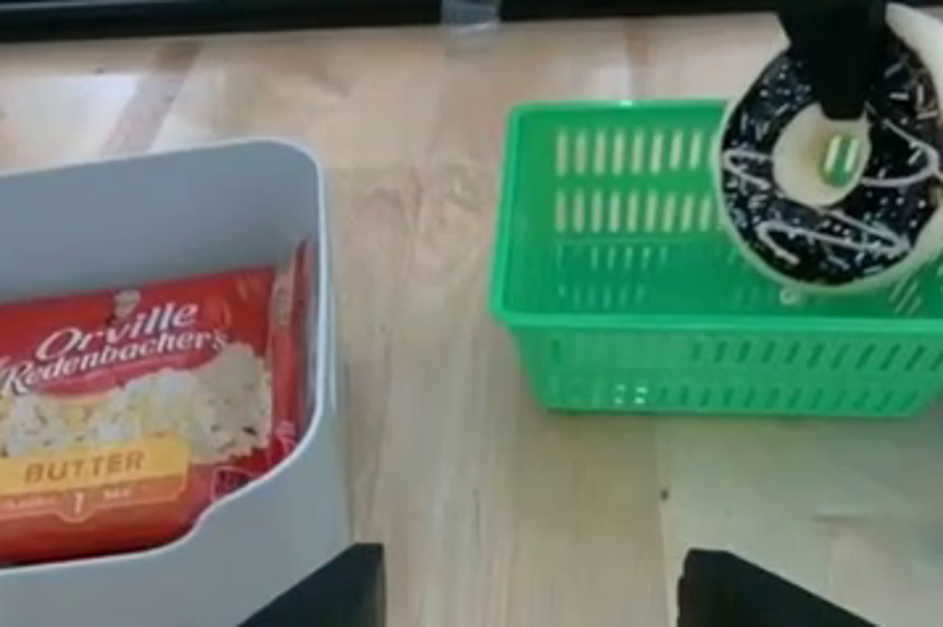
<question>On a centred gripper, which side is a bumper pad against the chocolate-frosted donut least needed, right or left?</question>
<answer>left</answer>
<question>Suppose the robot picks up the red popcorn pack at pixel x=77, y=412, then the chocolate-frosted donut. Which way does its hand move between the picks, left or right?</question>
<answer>right</answer>
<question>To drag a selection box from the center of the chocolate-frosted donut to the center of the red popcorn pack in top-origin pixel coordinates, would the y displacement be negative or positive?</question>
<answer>positive</answer>
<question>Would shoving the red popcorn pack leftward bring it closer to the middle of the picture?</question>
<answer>no</answer>
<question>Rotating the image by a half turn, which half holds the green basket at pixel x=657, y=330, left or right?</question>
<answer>left</answer>
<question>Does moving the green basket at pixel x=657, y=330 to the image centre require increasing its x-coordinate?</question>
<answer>no</answer>
